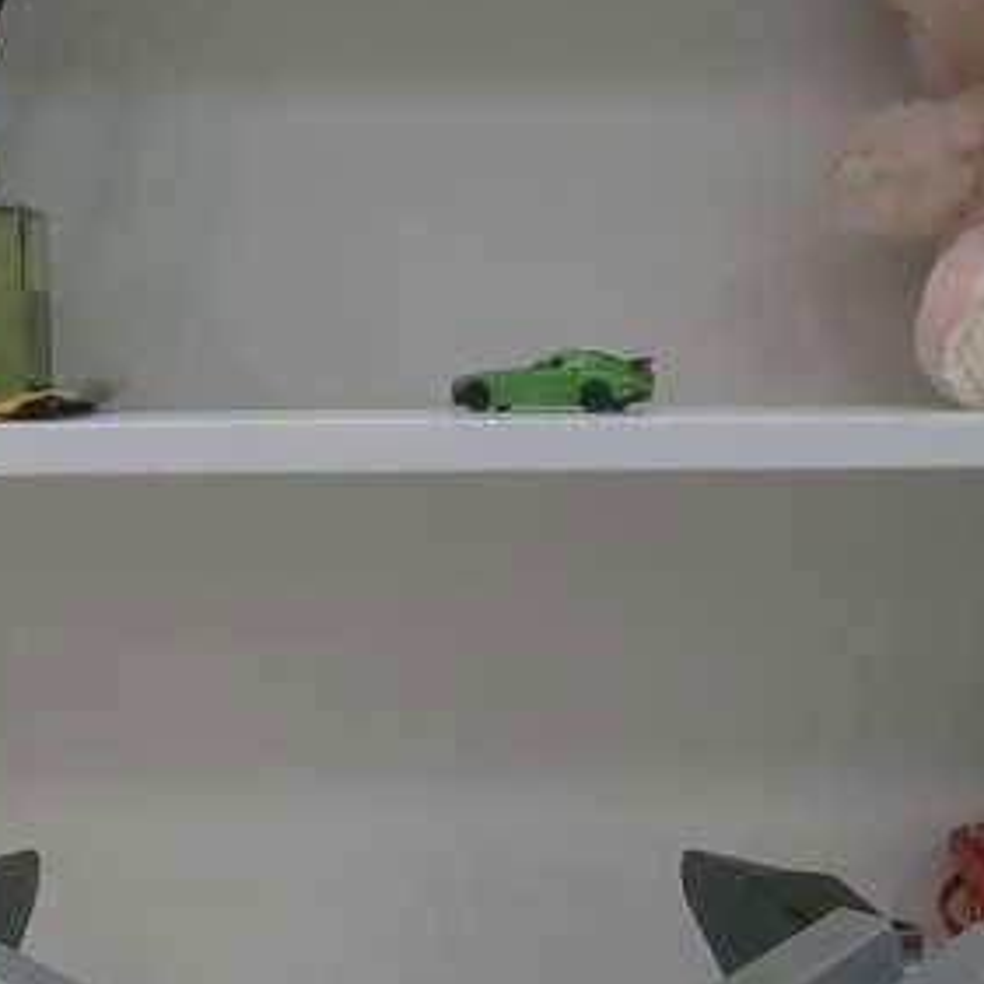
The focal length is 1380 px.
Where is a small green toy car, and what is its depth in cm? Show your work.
Position in the image: (593, 383)
Opposite edges: (456, 381), (653, 381)
Size in the image = 653 − 456 = 197 px
Real size ≈ 7.8 cm
Depth = focal length × real size ÷ size in the image = 1380 × 7.8 ÷ 197 = 54.6 cm
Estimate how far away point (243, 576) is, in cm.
73.0
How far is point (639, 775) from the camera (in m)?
0.749
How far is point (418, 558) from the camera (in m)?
0.730
